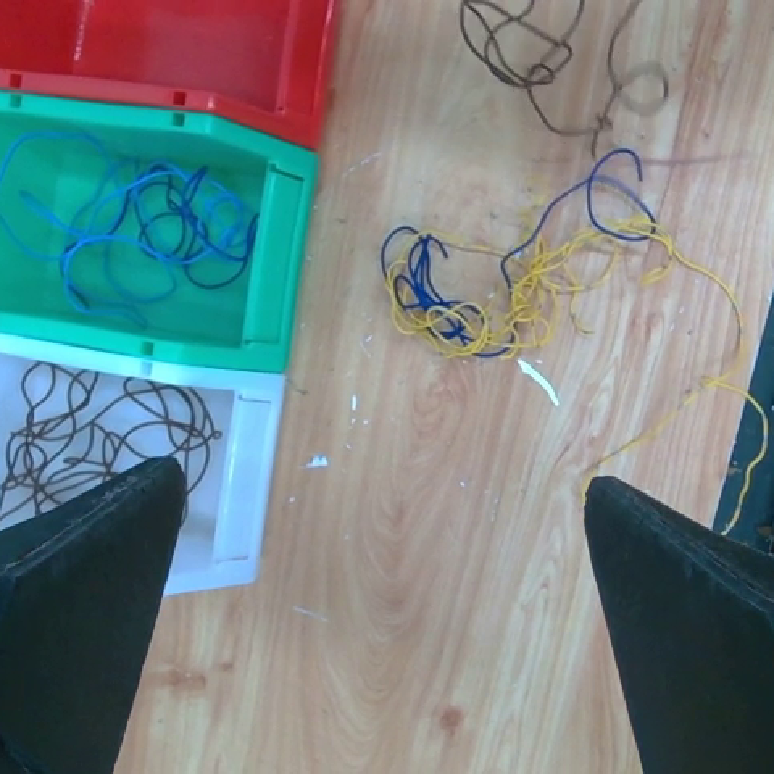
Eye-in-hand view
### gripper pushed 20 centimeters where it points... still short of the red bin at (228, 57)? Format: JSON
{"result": true}

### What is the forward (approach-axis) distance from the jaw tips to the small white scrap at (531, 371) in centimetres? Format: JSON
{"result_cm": 18.3}

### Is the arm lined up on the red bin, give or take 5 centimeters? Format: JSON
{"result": false}

